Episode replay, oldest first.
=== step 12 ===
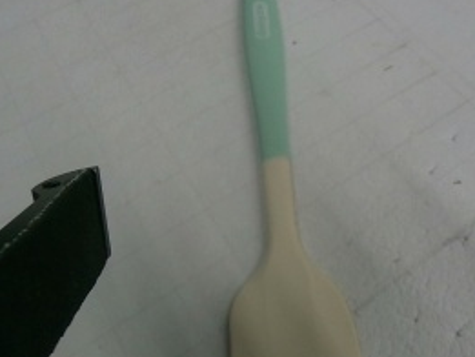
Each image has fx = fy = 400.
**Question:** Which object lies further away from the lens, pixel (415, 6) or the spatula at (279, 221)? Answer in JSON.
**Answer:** {"answer": "pixel (415, 6)"}

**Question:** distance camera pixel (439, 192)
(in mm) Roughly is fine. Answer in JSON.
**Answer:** {"answer_mm": 149}

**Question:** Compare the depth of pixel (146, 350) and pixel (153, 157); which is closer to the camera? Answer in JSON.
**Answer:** {"answer": "pixel (146, 350)"}

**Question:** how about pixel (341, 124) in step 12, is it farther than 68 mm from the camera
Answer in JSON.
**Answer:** {"answer": true}

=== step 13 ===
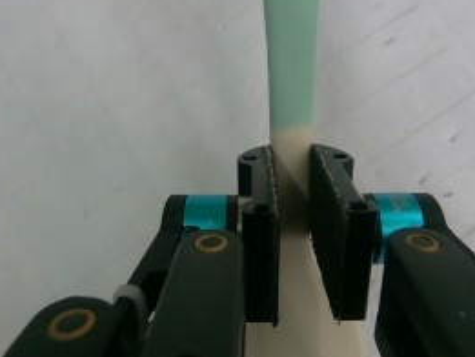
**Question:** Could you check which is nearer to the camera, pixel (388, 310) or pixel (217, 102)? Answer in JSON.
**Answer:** {"answer": "pixel (388, 310)"}

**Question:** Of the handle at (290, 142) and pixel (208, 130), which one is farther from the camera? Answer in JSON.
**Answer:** {"answer": "pixel (208, 130)"}

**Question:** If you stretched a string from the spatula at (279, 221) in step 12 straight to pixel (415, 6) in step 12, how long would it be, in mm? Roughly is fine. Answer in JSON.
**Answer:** {"answer_mm": 132}

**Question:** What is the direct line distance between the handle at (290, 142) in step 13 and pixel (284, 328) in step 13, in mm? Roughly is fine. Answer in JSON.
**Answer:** {"answer_mm": 53}

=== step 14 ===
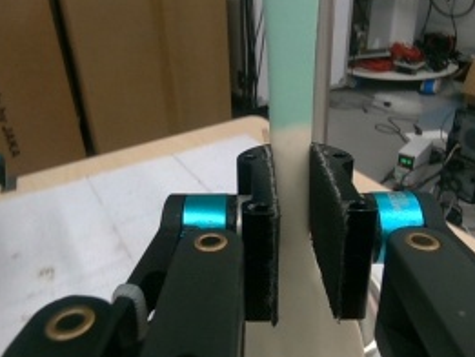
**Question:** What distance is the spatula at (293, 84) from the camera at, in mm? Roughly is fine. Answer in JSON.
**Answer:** {"answer_mm": 93}

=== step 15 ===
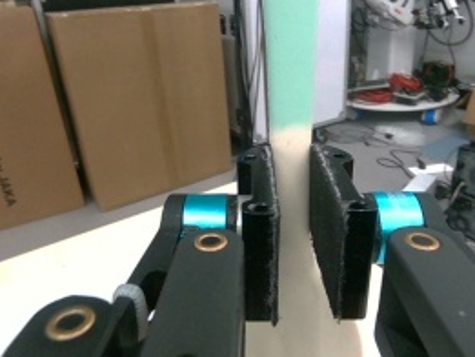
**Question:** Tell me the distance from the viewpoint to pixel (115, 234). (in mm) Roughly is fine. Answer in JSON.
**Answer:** {"answer_mm": 605}

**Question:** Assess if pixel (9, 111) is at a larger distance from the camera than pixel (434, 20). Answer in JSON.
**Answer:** {"answer": false}

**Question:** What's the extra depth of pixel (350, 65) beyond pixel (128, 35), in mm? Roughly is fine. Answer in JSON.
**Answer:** {"answer_mm": 1157}

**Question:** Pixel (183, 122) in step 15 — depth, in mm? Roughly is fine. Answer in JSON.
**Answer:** {"answer_mm": 2005}

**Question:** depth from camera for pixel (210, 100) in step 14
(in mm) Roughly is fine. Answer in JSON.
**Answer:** {"answer_mm": 2130}

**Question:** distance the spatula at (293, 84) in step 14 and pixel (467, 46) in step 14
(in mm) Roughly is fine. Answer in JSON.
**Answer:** {"answer_mm": 3506}

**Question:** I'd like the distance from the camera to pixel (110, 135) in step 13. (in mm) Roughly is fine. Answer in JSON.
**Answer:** {"answer_mm": 145}

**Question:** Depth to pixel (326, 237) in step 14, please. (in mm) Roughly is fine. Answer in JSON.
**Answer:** {"answer_mm": 86}

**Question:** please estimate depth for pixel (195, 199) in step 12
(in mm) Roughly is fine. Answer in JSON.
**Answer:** {"answer_mm": 154}

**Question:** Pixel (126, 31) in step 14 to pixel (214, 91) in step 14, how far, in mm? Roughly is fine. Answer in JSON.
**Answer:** {"answer_mm": 548}

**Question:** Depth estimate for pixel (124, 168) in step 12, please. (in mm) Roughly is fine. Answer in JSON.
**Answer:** {"answer_mm": 161}

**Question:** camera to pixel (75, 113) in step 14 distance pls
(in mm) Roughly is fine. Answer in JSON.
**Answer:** {"answer_mm": 1892}

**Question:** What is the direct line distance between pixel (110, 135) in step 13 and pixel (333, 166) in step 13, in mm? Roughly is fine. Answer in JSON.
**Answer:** {"answer_mm": 88}

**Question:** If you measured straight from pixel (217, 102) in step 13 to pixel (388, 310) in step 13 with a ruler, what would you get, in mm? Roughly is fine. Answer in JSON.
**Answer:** {"answer_mm": 97}

